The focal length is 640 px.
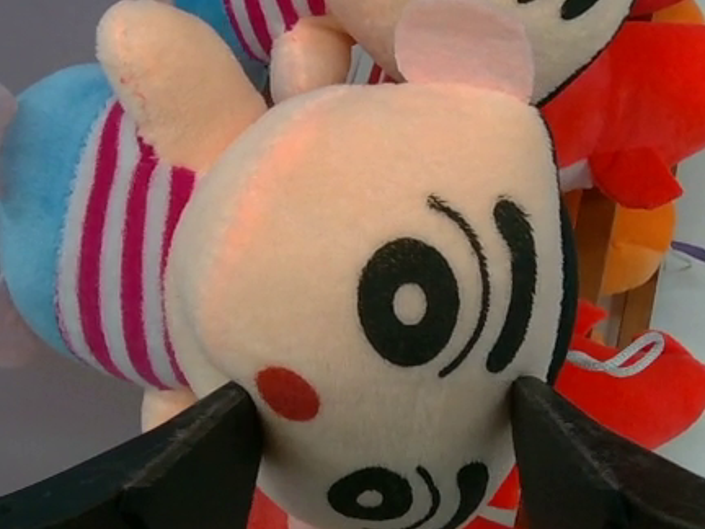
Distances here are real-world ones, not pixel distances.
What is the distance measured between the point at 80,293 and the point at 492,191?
4.40 inches

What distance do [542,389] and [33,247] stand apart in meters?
0.136

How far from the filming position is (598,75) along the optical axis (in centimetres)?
28.9

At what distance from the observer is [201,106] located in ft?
0.508

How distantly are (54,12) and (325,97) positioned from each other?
358 millimetres

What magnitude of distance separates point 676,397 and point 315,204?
22.3cm

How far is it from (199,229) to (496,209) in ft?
0.198

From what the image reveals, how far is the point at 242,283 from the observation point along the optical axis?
0.419 feet

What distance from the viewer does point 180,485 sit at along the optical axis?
9.7cm

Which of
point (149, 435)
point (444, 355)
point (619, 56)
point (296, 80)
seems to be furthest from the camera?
point (619, 56)

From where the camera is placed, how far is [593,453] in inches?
3.55

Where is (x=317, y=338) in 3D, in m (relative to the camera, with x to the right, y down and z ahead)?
(-0.007, 0.015, 0.127)

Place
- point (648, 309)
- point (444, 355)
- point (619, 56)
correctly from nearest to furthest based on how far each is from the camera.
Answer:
1. point (444, 355)
2. point (619, 56)
3. point (648, 309)

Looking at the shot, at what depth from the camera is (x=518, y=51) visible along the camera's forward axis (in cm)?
13.4

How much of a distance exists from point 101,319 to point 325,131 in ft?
0.282

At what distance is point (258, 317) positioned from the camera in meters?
0.128

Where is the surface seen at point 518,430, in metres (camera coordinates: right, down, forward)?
(0.037, 0.037, 0.137)

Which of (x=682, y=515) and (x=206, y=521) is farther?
(x=206, y=521)

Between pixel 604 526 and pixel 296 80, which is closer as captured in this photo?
pixel 604 526

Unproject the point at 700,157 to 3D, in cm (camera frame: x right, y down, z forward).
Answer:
(27.7, -8.6, 49.0)

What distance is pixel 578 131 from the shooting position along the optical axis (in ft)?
0.951

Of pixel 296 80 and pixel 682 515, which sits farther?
pixel 296 80

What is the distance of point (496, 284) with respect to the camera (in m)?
0.128
